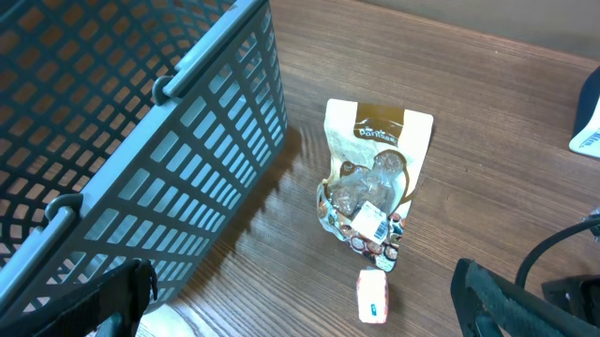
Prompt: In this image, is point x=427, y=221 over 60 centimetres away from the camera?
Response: No

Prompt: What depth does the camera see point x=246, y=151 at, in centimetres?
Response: Somewhere near 35.6 centimetres.

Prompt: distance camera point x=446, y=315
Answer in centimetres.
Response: Somewhere near 36.1 centimetres.

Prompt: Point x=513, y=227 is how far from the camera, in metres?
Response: About 0.385 metres.

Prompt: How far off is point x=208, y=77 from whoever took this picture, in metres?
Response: Point x=208, y=77 sits about 0.213 metres away.

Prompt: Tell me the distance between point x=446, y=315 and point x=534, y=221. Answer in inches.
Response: It comes to 6.5 inches.

